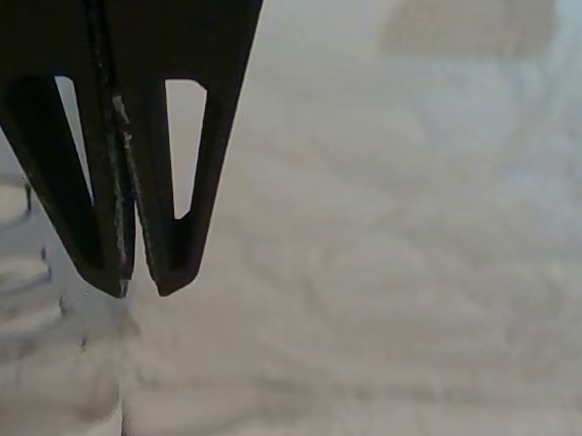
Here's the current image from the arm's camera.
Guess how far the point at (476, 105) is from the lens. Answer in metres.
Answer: 0.647
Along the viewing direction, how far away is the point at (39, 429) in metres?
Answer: 1.056
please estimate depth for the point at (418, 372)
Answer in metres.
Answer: 1.202
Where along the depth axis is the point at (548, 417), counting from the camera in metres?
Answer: 1.334
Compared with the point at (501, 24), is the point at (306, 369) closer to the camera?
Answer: No
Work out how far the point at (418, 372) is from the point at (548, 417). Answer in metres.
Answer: 0.318
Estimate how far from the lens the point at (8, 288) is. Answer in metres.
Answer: 0.645
